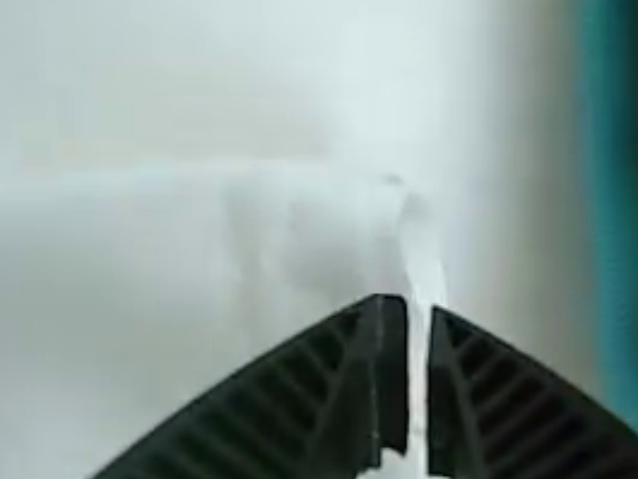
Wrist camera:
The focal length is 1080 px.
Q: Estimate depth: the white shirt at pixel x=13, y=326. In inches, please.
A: 7.3
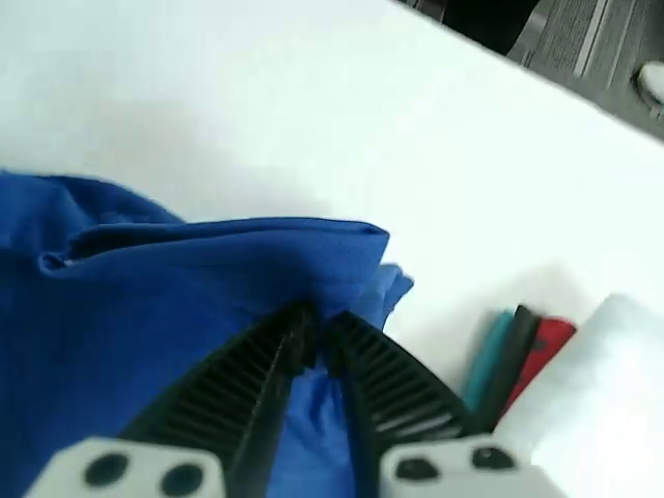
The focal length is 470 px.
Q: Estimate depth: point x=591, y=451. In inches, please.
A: 8.1
